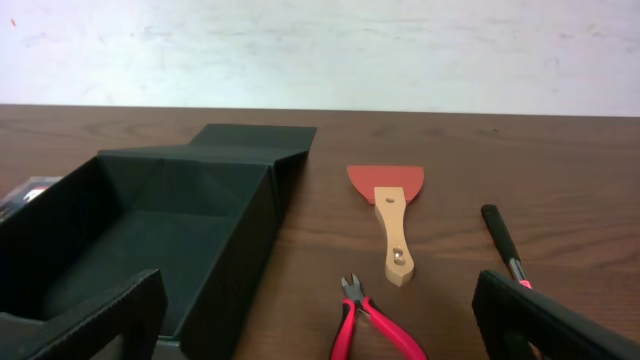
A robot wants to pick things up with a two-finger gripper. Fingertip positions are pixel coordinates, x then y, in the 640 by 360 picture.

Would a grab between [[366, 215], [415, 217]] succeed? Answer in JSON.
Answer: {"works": true}

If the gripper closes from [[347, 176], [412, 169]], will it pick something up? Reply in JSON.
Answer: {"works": false, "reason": "slips"}

